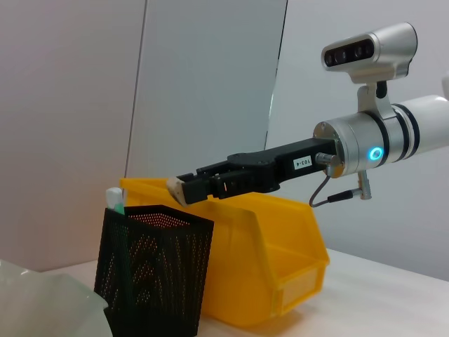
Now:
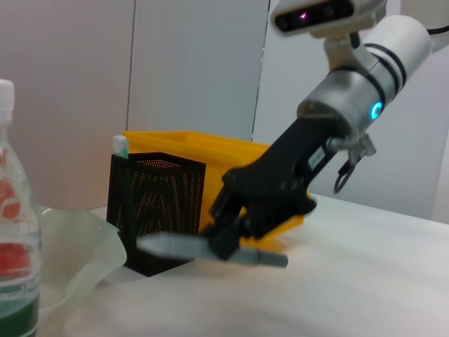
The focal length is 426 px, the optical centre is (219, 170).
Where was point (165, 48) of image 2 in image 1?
[172, 91]
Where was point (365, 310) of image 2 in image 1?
out of view
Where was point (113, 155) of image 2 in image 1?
[107, 209]
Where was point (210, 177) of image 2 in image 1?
[216, 238]
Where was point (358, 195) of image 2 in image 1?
[373, 252]
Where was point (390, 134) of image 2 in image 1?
[406, 188]
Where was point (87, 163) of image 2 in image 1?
[79, 212]
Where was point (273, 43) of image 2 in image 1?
[282, 90]
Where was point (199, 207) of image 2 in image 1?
[205, 272]
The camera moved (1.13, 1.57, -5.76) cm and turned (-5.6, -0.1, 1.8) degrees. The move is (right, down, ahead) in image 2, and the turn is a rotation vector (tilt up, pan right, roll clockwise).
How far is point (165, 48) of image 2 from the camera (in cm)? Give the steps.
In image 1: (172, 91)
Lens distortion: small
Without the rotation = (172, 91) rotated by (5.6, 0.1, -1.8) degrees = (168, 49)
Shift in x = 168 - 165 = 3 px, too small to triangulate
Estimated depth ~ 69.2 cm
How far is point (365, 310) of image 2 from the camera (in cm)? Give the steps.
In image 1: out of view, so can't triangulate
Estimated depth ~ 40.8 cm
